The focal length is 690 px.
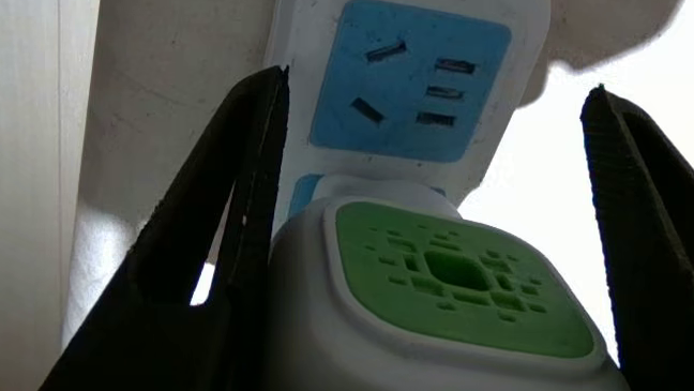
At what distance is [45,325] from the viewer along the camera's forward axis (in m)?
1.314

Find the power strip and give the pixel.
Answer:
(408, 0)

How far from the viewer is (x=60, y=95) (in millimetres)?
1039

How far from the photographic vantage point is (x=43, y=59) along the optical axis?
100.1 centimetres

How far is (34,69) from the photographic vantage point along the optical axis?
1.009 m

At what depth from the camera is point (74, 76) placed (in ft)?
3.339

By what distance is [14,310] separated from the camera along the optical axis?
1.290 m

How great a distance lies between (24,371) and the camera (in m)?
1.386

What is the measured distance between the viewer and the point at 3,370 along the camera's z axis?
54.32 inches
